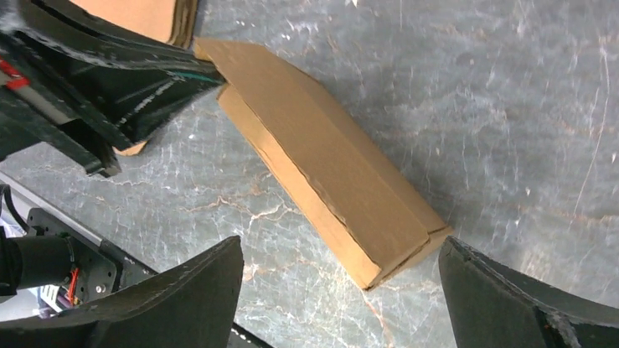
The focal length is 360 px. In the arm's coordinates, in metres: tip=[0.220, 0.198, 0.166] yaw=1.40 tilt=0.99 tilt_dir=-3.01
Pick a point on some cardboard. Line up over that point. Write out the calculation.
Cardboard: at (381, 230)
Spot straight below the gripper: (379, 236)
Offset right in the picture ≈ -0.001 m
Offset up in the picture ≈ 0.003 m
Picture right, in the arm's axes = (cos(yaw), sin(yaw)) = (cos(1.40), sin(1.40)) = (0.170, 0.985)
Picture up, in the arm's axes = (-sin(yaw), cos(yaw)) = (-0.985, 0.170)
Move = offset right * picture right + offset up * picture up = -0.001 * (0.170, 0.985) + 0.003 * (-0.985, 0.170) = (-0.003, 0.000) m
New position = tip + move = (0.220, 0.198) + (-0.003, 0.000) = (0.217, 0.198) m
Length of the move = sqrt((-0.003)^2 + 0.000^2) = 0.003 m
Lined up before the move (within 0.02 m)? 0.003 < 0.02, so yes
